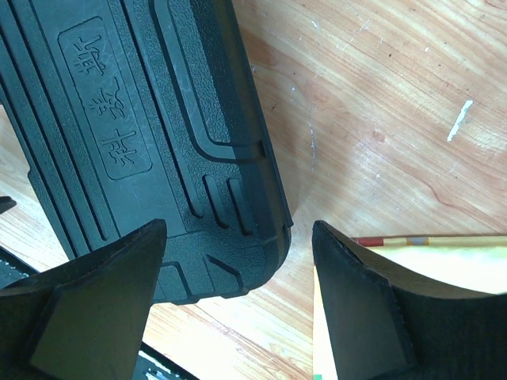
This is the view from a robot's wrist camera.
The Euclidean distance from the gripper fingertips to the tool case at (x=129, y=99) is 9 centimetres.
